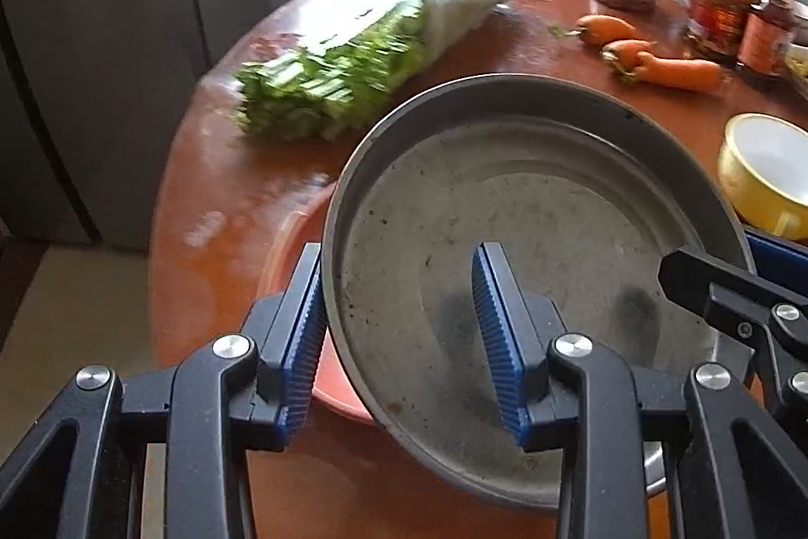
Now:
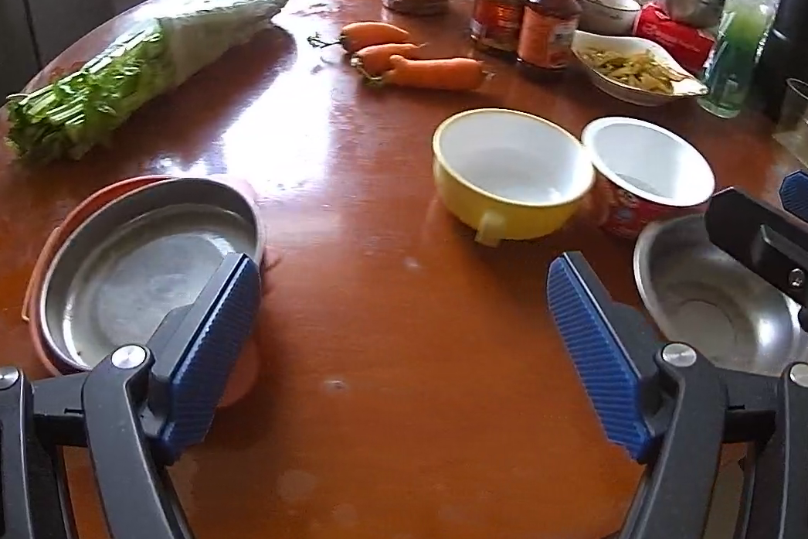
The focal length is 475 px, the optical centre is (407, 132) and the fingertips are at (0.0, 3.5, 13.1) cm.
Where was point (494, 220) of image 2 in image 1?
[792, 220]
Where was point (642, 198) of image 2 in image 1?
out of view
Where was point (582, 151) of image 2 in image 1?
out of view
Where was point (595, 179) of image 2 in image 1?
out of view
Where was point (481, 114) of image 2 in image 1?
[753, 119]
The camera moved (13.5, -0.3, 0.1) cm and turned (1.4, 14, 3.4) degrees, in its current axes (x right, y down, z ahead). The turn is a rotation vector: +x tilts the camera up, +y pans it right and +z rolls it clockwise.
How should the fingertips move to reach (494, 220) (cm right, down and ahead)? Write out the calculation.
Same point in image 1: (792, 220)
Lens distortion: too large to triangulate
Estimated depth ~ 27.5 cm
Right of the camera = (x - centre x) * depth / focal length = (494 - 407) * 27.5 / 475 = 5.0 cm
Down from the camera = (y - centre y) * depth / focal length = (220 - 132) * 27.5 / 475 = 5.1 cm
Offset = (right, down, depth) - fingertips = (5.0, 5.1, 27.5) - (0.0, 3.5, 13.1) = (5.0, 1.6, 14.4) cm
Would closing now pinch that exact spot? no
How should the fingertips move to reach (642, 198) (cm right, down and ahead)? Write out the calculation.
Same point in image 1: out of view, so can't triangulate
Estimated depth ~ 28.2 cm
Right of the camera ~ 15.4 cm
Down from the camera ~ 4.3 cm
Offset = (right, down, depth) - fingertips = (15.4, 4.3, 28.2) - (0.0, 3.5, 13.1) = (15.4, 0.8, 15.1) cm
Would closing now pinch that exact spot? no
